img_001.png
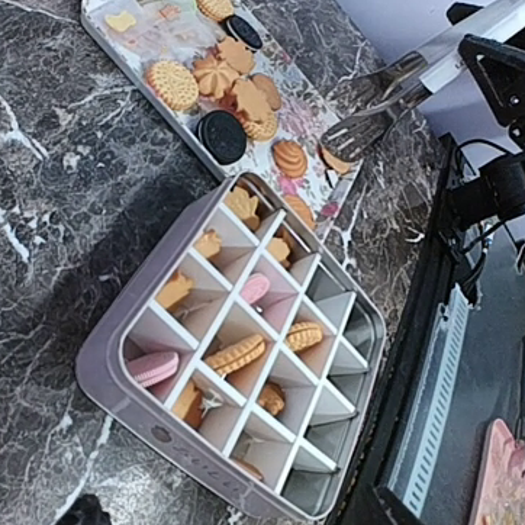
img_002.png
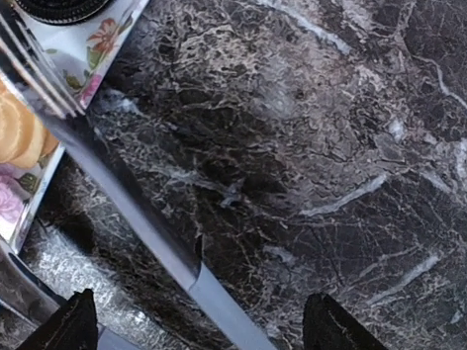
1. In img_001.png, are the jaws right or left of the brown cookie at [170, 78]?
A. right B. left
A.
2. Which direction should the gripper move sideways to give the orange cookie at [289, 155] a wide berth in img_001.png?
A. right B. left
B.
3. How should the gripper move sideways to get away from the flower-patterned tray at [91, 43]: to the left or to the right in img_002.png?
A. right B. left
A.
